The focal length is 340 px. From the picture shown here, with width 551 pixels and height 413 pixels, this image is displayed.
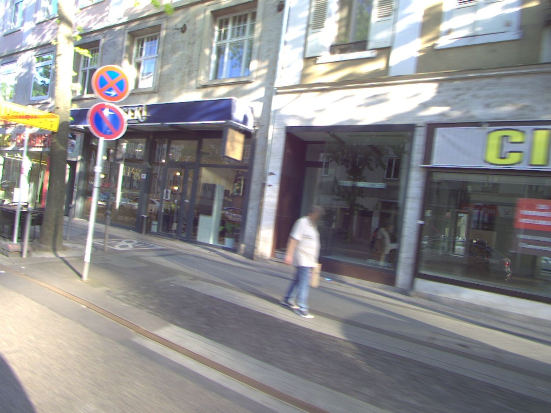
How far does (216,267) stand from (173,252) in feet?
6.57

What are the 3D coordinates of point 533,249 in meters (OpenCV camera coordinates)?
(4.66, 0.75, 6.26)

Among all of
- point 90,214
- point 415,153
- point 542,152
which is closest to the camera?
point 542,152

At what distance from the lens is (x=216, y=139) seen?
10547 millimetres

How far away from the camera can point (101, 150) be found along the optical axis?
1445 centimetres

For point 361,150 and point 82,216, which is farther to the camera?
point 82,216

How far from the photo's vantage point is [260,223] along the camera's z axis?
9131 millimetres

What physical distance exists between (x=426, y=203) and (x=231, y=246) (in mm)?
5670

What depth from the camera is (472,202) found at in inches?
481

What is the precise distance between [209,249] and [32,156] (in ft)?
42.7

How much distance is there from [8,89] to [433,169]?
873 inches

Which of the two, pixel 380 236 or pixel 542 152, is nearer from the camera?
pixel 542 152

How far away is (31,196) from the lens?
1939 cm

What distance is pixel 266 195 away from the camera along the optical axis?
9124 millimetres

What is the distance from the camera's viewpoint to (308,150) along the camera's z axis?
10392mm

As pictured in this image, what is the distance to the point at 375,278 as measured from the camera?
7.51 meters

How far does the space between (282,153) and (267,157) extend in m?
0.45

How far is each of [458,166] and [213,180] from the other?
13983 mm

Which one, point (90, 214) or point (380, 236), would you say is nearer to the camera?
point (380, 236)

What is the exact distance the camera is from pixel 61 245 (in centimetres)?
814

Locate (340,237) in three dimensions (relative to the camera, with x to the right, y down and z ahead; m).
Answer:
(2.61, 1.20, 13.84)

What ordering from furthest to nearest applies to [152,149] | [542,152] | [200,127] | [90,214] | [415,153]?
1. [90,214]
2. [152,149]
3. [200,127]
4. [415,153]
5. [542,152]

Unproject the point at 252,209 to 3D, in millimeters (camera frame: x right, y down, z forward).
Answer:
(-656, 86, 9475)
